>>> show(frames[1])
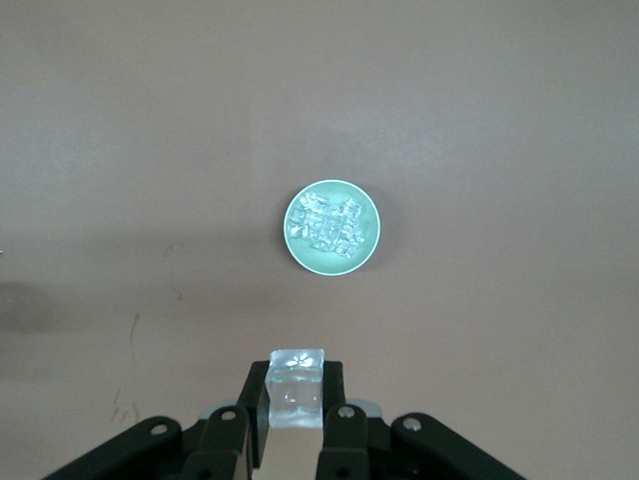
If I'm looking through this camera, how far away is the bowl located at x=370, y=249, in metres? The bowl located at x=370, y=249 appears at a camera distance of 0.556 metres.
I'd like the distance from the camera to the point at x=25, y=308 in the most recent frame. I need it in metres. The camera is separated from the point at x=25, y=308 in the most recent frame by 0.605 metres.
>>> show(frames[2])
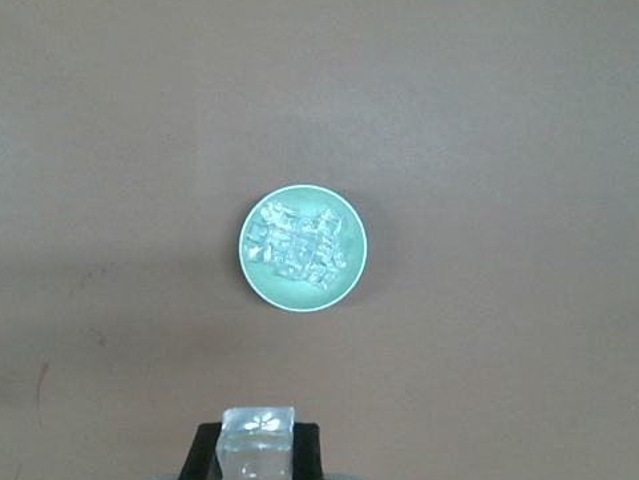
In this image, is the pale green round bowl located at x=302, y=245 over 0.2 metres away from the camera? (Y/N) Y
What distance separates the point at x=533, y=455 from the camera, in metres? Along the camera's viewing axis, the point at x=533, y=455 is 0.644 metres out.
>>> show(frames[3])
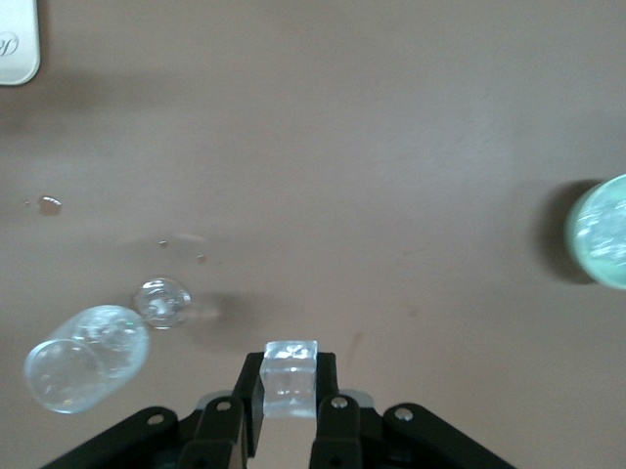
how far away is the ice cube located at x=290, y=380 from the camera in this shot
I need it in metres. As far as I can tell, the ice cube located at x=290, y=380 is 0.143 metres from the camera.
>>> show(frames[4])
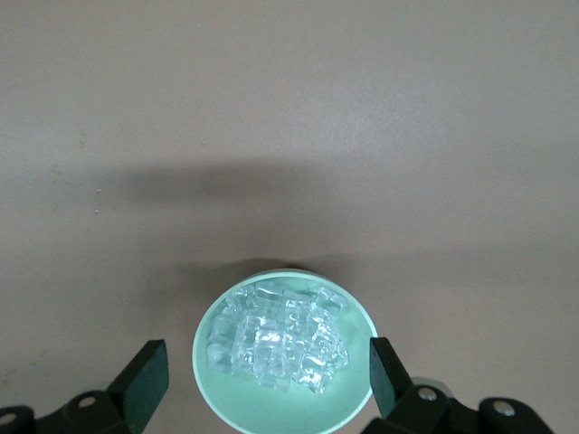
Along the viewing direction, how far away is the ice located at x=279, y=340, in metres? Looking through the camera, the ice located at x=279, y=340 is about 0.282 metres away.
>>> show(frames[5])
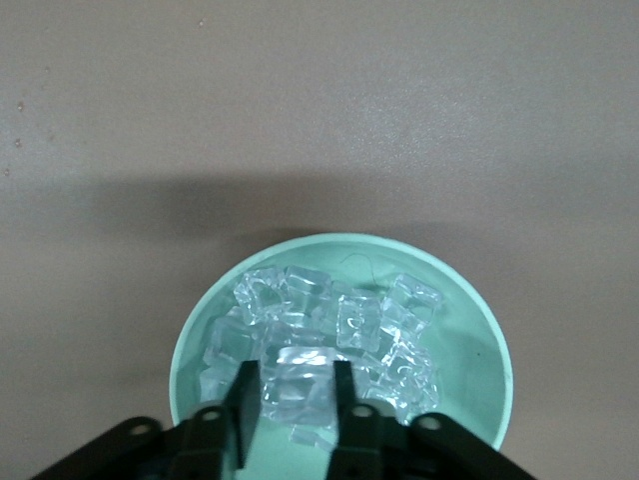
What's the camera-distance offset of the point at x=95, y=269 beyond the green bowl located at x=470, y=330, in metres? The difference in camera distance, the point at x=95, y=269 minus the green bowl located at x=470, y=330, is 0.032 metres.
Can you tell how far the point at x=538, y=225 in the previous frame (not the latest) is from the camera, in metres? Relative to the camera, the point at x=538, y=225 in the previous frame (not the latest) sits at a depth of 0.288 metres.
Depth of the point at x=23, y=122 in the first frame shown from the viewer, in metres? The range from the camera to the point at x=23, y=122 in the first frame shown is 0.562 metres.
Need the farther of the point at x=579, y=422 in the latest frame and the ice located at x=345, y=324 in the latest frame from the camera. Between the point at x=579, y=422 in the latest frame and the ice located at x=345, y=324 in the latest frame, the object deeper in the scene is the point at x=579, y=422 in the latest frame.
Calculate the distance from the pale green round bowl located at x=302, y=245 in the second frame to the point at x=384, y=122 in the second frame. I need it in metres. The actual distance between the pale green round bowl located at x=302, y=245 in the second frame and the point at x=384, y=122 in the second frame is close to 0.166 metres.
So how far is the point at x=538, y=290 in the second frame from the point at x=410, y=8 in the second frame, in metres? The 3D distance between the point at x=538, y=290 in the second frame and the point at x=410, y=8 in the second frame comes to 0.355 metres.
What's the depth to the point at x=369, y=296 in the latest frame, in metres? Along the camera's viewing axis, the point at x=369, y=296 in the latest frame is 0.182 metres out.
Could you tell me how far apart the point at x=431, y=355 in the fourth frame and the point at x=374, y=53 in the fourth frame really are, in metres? The Euclidean distance from the point at x=431, y=355 in the fourth frame to the point at x=374, y=53 in the fourth frame measures 0.259 metres.
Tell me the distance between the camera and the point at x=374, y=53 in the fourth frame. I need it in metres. Relative to the camera, the point at x=374, y=53 in the fourth frame sits at a depth of 0.264 metres.
